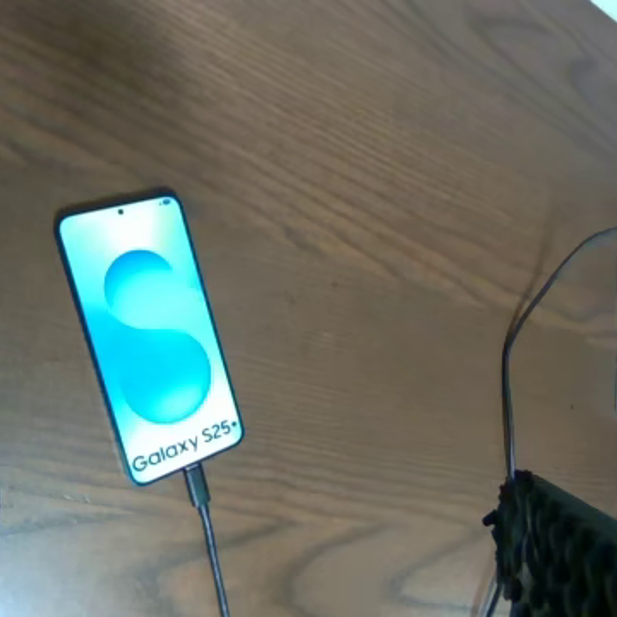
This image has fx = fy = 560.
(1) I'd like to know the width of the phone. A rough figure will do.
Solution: 72 millimeters
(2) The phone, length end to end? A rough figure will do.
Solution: 159 millimeters
